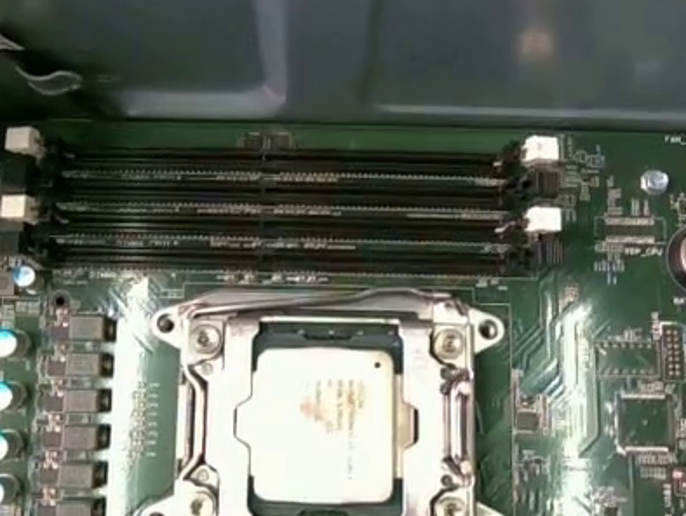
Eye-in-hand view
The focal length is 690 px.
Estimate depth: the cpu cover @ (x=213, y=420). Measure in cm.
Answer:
The camera is 18.9 cm from the cpu cover @ (x=213, y=420).
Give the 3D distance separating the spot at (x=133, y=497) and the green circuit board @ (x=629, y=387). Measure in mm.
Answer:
Best guess: 147 mm.
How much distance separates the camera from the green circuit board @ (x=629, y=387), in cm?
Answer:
It's 20.2 cm away.
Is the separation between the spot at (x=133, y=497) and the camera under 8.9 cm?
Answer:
No.
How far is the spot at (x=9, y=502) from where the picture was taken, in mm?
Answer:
187 mm from the camera.
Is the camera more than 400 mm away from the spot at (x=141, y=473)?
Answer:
No.
